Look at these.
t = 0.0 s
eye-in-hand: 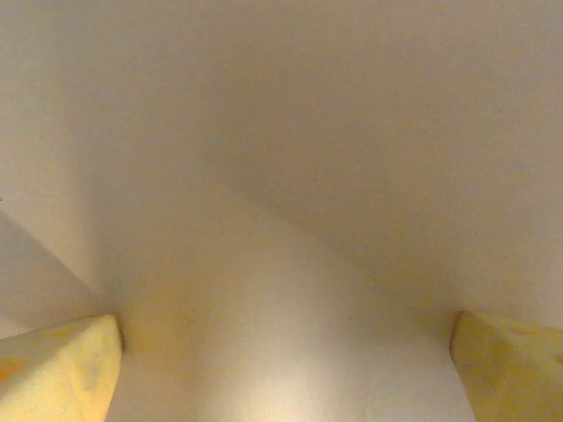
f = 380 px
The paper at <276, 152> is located 4.5 centimeters from the end effector's fingertips.
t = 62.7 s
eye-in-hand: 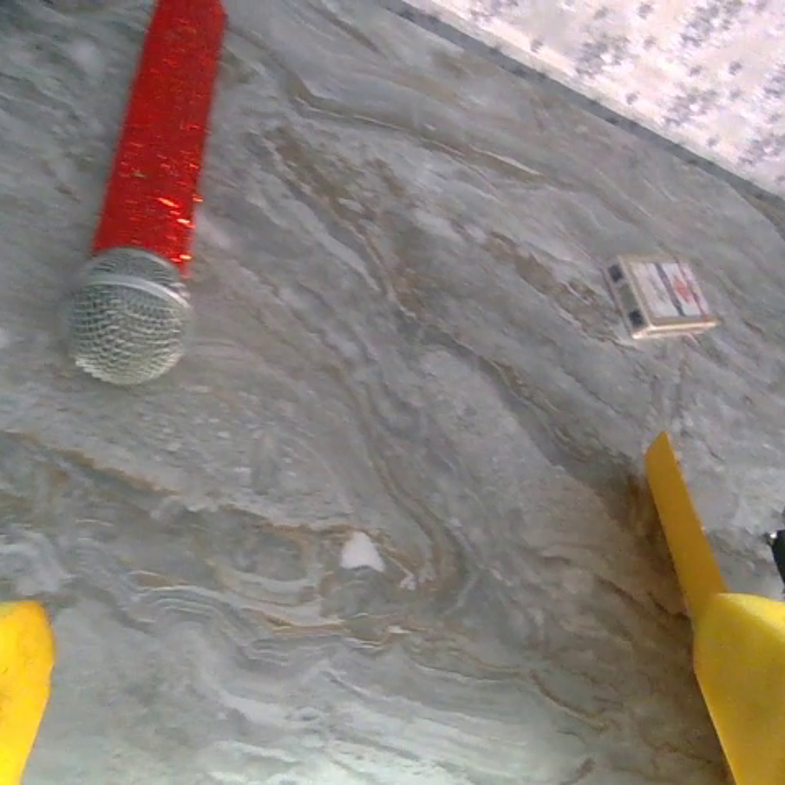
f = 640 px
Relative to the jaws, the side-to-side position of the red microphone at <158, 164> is 9.2 centimeters left.
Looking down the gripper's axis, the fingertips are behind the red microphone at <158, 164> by 22.2 centimeters.
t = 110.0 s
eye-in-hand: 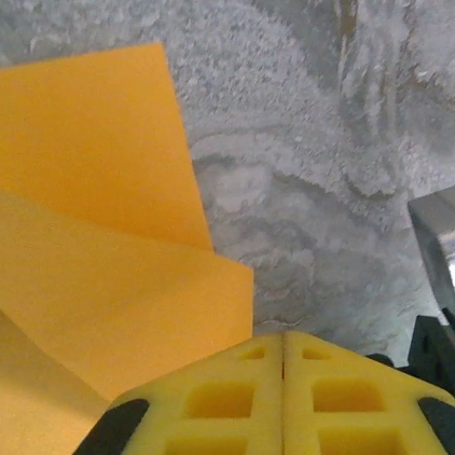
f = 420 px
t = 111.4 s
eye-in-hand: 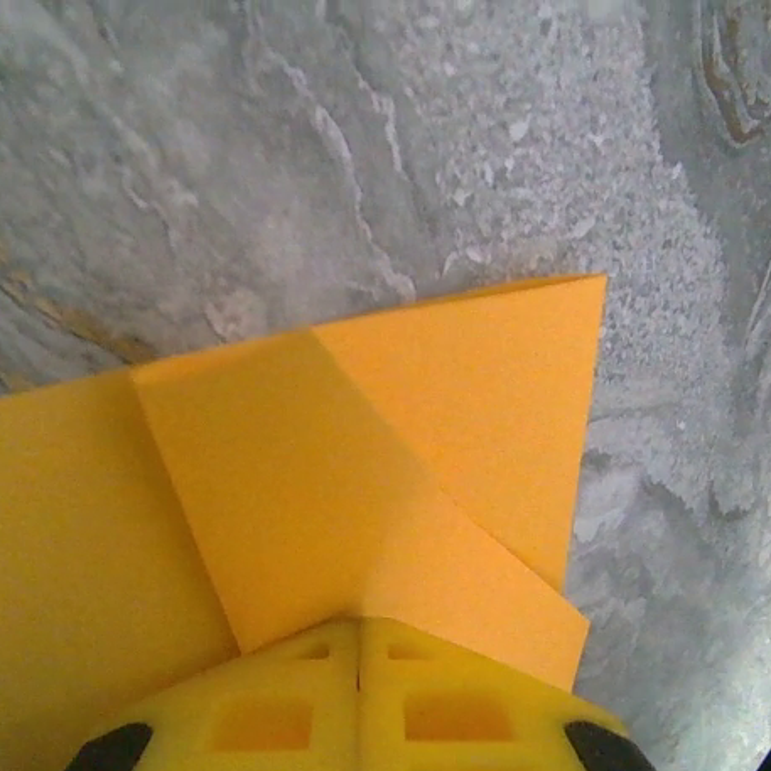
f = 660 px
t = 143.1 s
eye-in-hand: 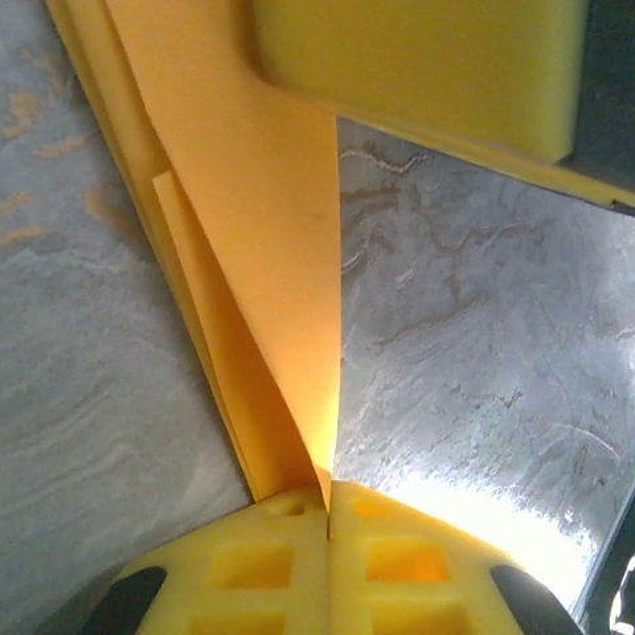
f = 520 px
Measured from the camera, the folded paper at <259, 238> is 7.2 centimeters away.
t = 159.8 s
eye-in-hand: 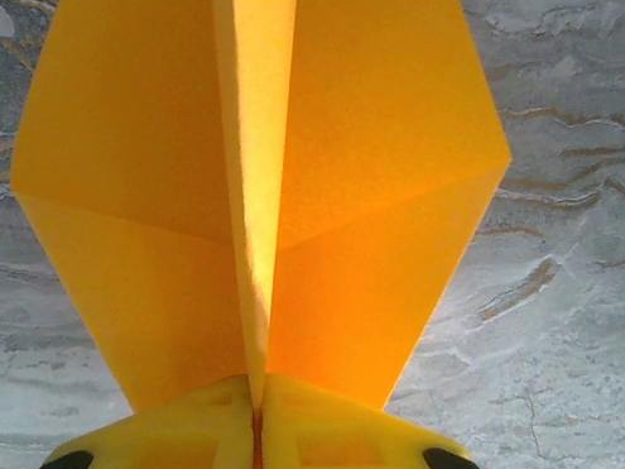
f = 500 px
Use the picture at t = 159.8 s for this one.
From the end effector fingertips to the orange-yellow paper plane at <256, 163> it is 4.8 centimeters.
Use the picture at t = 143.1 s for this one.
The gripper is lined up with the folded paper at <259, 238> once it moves 0.9 centimeters left and 5.1 centimeters up.
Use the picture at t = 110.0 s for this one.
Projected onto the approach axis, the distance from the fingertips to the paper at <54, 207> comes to 2.3 centimeters.
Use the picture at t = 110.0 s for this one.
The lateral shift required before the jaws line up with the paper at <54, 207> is 5.6 centimeters left.
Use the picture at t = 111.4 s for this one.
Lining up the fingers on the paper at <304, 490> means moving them 0.6 centimeters left and 2.9 centimeters up.
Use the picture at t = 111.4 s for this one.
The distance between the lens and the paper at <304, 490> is 7.8 centimeters.
